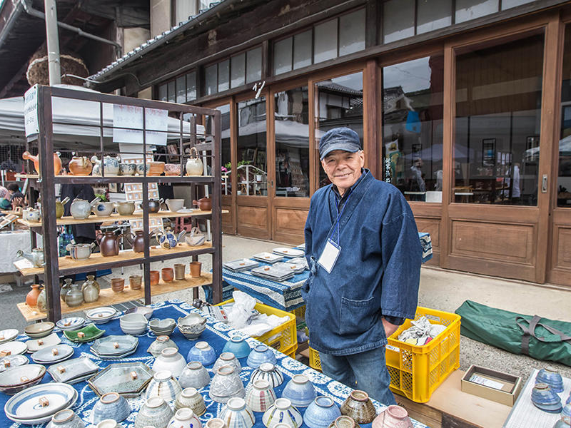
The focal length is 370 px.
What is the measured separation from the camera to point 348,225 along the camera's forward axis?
1.81 meters

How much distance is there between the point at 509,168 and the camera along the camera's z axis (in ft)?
14.8

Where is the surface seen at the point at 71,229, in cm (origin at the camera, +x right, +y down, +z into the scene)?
(-344, 25, 587)

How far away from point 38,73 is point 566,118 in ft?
43.9

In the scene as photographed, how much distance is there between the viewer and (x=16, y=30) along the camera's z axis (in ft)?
35.1

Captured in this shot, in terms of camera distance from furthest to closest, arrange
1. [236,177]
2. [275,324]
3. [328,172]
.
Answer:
[236,177] → [275,324] → [328,172]

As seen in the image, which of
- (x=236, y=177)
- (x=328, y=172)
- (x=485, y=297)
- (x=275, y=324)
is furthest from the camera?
(x=236, y=177)

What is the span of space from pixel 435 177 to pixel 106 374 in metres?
4.64

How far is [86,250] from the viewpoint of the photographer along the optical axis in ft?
10.5

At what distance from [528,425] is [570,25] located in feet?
13.9

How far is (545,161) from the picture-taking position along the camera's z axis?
4096mm

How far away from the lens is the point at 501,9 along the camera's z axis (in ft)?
13.8

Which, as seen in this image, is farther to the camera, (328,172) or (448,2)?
(448,2)

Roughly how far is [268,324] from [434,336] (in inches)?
44.5

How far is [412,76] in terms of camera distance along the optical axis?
5.22 meters

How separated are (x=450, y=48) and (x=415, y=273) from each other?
13.3ft

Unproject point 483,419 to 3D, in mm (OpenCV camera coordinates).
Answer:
(1133, 1179, 2135)

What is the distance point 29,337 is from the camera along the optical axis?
198 centimetres

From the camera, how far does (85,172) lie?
3120mm

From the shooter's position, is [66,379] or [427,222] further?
[427,222]

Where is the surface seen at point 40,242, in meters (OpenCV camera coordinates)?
(-3.48, 0.41, 5.20)

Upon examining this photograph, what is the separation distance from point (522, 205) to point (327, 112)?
3.20 metres

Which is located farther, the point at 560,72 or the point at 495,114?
the point at 495,114
